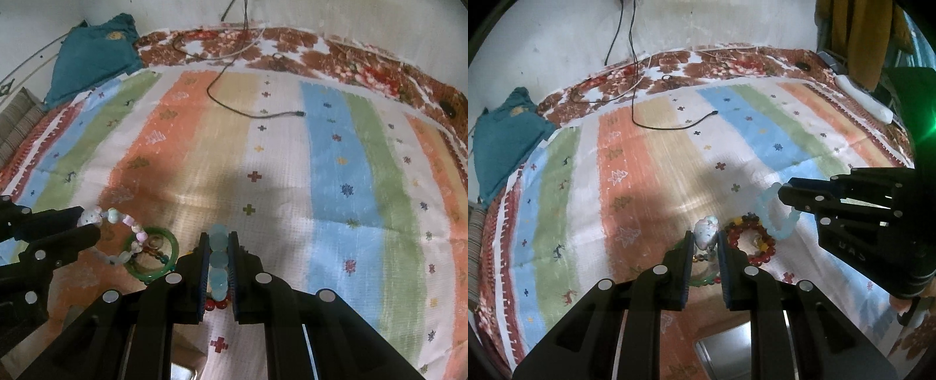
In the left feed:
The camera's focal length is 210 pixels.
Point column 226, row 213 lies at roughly 26.4 centimeters from the camera.
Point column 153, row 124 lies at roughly 37.2 centimeters from the camera.
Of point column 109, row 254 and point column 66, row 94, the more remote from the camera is point column 66, row 94.
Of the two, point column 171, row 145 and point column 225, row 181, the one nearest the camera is point column 225, row 181.
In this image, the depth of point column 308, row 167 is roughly 30.2 centimeters.
